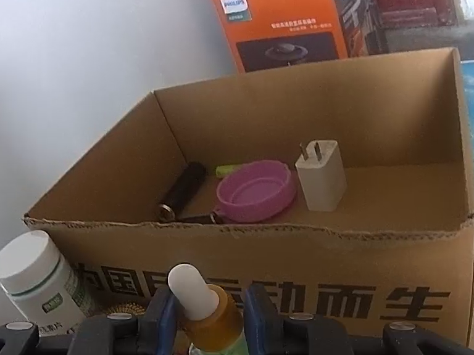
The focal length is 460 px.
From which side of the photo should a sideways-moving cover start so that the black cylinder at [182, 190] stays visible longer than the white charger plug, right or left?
right
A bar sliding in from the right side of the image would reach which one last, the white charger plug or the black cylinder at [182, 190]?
the black cylinder
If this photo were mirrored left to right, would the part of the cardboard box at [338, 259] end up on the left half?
yes
